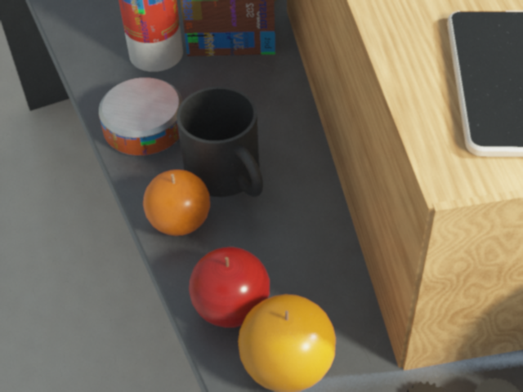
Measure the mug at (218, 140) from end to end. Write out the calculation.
True size ≈ 10.5 cm
Endpoints: (214, 86), (223, 196)
Size in the image = √((223 - 214)² + (196 - 86)²) = 110 px
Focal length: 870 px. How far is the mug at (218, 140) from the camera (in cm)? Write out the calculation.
Depth = focal length · true size / size in the image = 870 · 10.5 / 110 = 83.0 cm
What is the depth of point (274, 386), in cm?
67.2
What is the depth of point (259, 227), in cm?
81.4
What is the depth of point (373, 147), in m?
0.684
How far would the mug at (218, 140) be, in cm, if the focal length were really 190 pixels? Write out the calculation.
Depth = focal length · true size / size in the image = 190 · 10.5 / 110 = 18.1 cm
